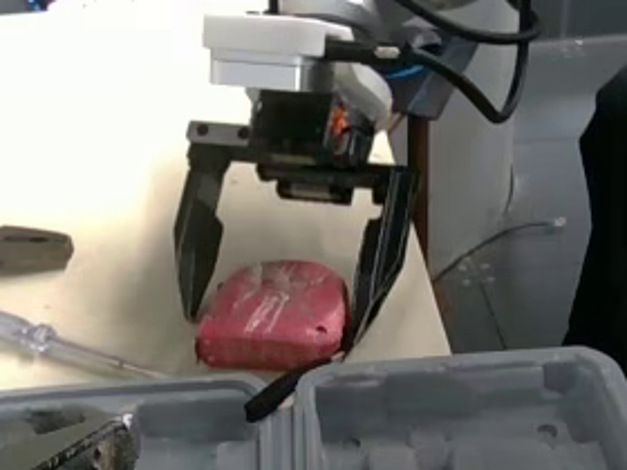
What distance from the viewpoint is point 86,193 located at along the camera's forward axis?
485 millimetres

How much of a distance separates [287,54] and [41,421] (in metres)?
0.162

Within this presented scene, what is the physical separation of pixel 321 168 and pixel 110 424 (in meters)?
0.290

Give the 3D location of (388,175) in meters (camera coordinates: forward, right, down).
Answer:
(0.374, 0.032, -0.024)

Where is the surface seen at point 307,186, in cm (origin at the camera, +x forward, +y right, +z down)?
(38.8, -0.1, -2.0)

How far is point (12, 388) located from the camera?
0.356 m

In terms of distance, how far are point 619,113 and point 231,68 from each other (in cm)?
63.5

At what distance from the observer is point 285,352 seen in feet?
1.125

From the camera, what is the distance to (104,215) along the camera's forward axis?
46.4cm

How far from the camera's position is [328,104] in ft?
1.172

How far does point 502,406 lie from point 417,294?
8.8 cm

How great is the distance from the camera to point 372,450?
0.971 feet

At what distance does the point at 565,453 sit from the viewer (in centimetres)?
28.9

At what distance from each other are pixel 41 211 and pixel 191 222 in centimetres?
13.1

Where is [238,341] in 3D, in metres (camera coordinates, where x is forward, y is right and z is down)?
(0.346, -0.029, 0.042)

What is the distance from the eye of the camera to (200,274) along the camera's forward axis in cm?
38.3

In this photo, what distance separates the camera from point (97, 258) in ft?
1.418

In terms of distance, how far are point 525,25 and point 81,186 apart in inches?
9.70
